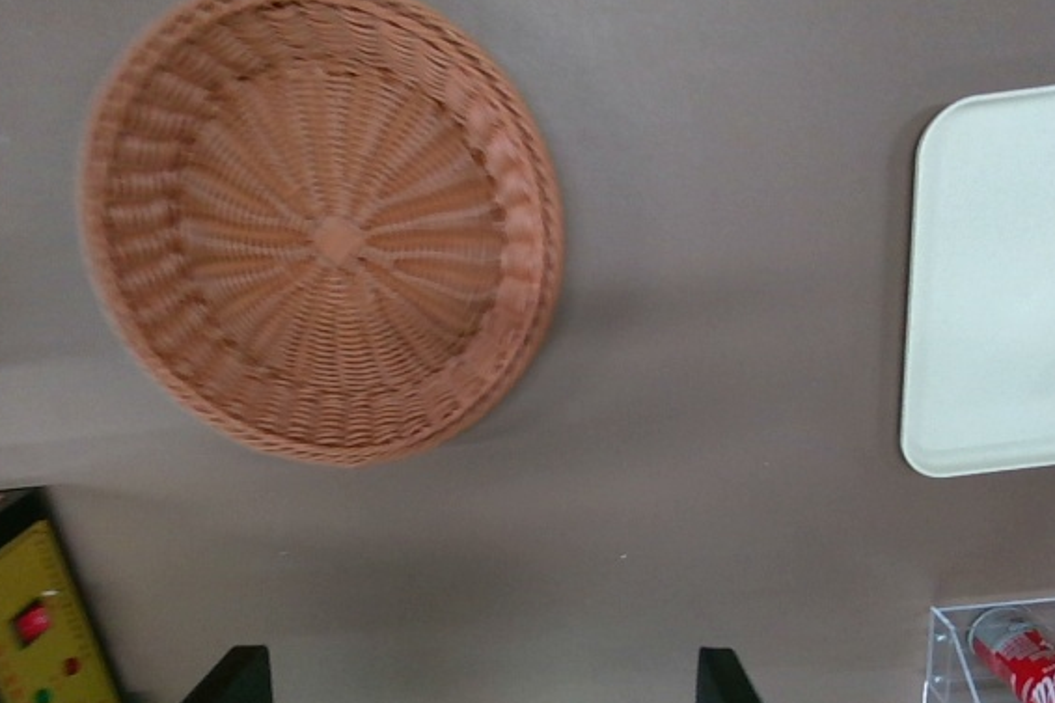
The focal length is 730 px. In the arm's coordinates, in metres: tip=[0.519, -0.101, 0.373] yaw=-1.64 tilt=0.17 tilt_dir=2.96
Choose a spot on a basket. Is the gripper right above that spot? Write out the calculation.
Basket: pixel (327, 215)
Spot straight below the gripper: (530, 345)
Error right in the image ~ -0.135 m
Error up in the image ~ 0.081 m
Image right, in the arm's axes = (cos(yaw), sin(yaw)) = (cos(-1.64), sin(-1.64)) = (-0.069, -0.998)
Image up, in the arm's axes = (-sin(yaw), cos(yaw)) = (0.998, -0.069)
Move = error right * image right + error up * image up = -0.135 * (-0.069, -0.998) + 0.081 * (0.998, -0.069) = (0.090, 0.129) m
Target = tip + move = (0.519, -0.101) + (0.090, 0.129) = (0.609, 0.028) m
Distance to move = sqrt(0.090**2 + 0.129**2) = 0.157 m
Lined up (within 0.02 m)? 0.157 >= 0.02, so no
